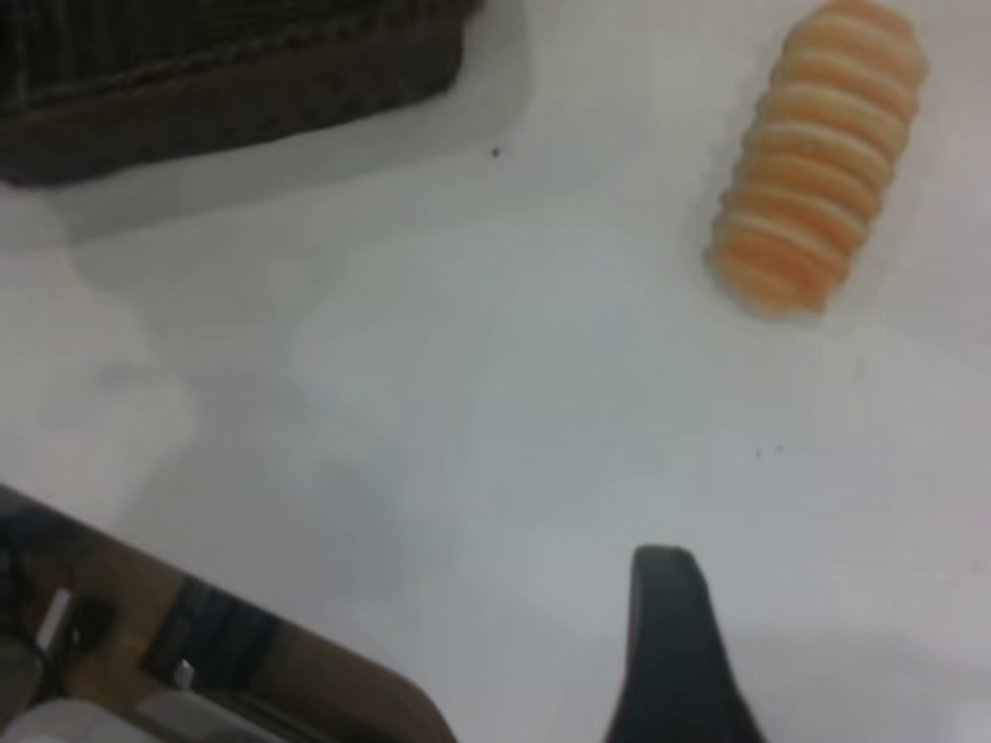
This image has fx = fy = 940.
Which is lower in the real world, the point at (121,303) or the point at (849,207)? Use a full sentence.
The one that's lower is the point at (121,303).
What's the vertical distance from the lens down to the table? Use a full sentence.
The lens's height over the table is 41.0 centimeters.
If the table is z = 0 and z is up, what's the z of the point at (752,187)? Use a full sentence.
The point at (752,187) is 3.7 centimeters above the table.
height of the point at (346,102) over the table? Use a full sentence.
Measured up from the table, the point at (346,102) is at 2.5 centimeters.
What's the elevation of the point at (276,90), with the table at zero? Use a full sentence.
Relative to the table, the height of the point at (276,90) is 5.2 centimeters.
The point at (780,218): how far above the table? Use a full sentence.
The point at (780,218) is 4.0 centimeters above the table.
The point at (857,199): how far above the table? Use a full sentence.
Relative to the table, the height of the point at (857,199) is 3.5 centimeters.
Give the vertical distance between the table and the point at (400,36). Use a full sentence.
Measured up from the table, the point at (400,36) is at 6.3 centimeters.
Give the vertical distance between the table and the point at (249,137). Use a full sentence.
Measured up from the table, the point at (249,137) is at 1.9 centimeters.
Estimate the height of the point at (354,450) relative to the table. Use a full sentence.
Measured up from the table, the point at (354,450) is at 0.0 centimeters.
